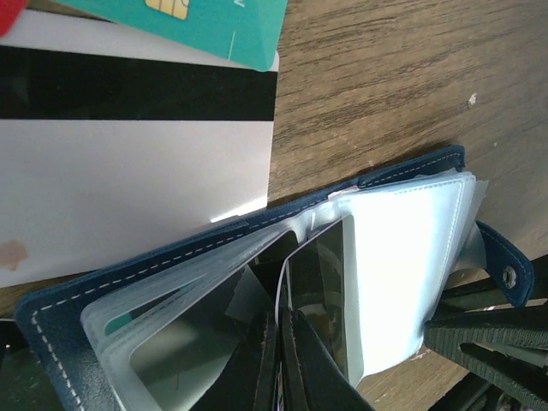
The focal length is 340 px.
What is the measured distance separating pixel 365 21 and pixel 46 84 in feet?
0.27

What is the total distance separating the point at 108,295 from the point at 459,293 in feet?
0.51

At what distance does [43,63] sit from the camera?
61 mm

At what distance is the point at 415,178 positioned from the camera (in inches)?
4.84

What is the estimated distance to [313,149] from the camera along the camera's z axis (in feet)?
0.34

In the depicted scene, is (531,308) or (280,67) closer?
(280,67)

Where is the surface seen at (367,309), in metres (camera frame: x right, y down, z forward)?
(0.037, 0.041, 0.136)

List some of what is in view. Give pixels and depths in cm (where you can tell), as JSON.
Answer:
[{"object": "glossy black card", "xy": [318, 295], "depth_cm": 10.9}, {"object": "clear sleeves", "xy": [411, 257]}]

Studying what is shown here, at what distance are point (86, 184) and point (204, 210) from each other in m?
0.03

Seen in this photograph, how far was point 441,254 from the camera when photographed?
137 millimetres

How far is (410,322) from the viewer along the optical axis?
151mm

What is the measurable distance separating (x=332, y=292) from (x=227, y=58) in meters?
0.08

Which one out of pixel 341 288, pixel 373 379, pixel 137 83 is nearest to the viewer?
pixel 137 83

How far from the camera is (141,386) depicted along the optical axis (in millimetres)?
83

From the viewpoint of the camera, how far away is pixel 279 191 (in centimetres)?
10.1

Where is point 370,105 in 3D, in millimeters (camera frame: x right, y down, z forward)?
(30, -33, 108)

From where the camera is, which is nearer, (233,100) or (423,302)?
(233,100)

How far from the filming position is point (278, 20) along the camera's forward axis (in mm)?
81
